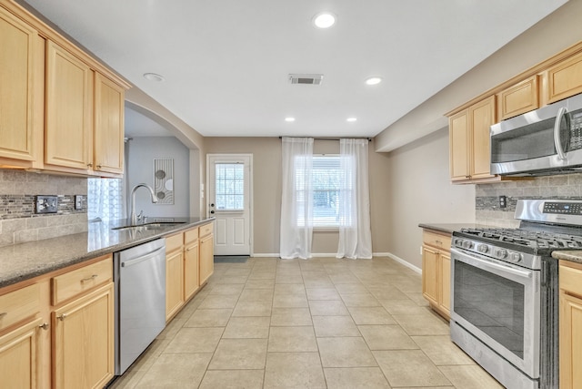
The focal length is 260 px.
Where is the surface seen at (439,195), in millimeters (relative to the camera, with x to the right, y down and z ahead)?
(2110, 13, 3738)

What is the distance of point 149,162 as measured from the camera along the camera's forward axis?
558 cm

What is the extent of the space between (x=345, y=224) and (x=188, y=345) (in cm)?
374

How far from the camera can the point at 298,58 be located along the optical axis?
2.36 meters

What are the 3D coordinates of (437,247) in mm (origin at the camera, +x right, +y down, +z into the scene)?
(1462, 525, 2621)

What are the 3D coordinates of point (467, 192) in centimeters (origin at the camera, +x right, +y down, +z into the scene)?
(210, -2, 312)

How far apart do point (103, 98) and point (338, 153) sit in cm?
417

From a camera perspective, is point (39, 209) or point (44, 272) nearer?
point (44, 272)

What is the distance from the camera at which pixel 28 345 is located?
1.13 meters

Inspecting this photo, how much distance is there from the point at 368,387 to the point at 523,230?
1.77 meters

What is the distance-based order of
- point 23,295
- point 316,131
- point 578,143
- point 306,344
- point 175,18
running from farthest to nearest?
point 316,131 > point 306,344 > point 175,18 > point 578,143 > point 23,295

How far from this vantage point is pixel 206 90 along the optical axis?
3059 millimetres

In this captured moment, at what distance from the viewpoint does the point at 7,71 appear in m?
1.36

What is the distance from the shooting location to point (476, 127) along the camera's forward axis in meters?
2.45

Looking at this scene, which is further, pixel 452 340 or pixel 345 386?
pixel 452 340

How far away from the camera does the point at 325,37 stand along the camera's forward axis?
2.06 m

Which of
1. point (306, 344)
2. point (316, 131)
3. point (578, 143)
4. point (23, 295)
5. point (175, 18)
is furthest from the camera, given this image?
point (316, 131)

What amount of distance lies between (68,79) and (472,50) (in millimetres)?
3075

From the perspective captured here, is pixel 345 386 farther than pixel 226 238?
No

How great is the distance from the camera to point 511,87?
2.08m

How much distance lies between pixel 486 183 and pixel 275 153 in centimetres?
365

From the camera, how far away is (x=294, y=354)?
209 centimetres

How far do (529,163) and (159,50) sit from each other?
3.00 m
